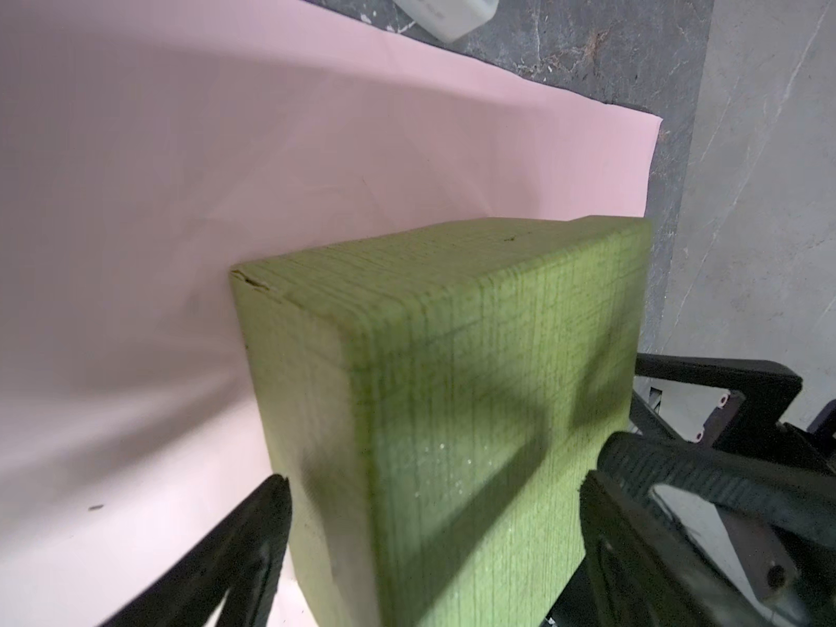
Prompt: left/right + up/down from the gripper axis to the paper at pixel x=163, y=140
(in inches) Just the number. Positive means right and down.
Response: [-2.7, -3.2]

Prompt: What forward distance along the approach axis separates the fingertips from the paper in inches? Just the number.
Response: 1.4

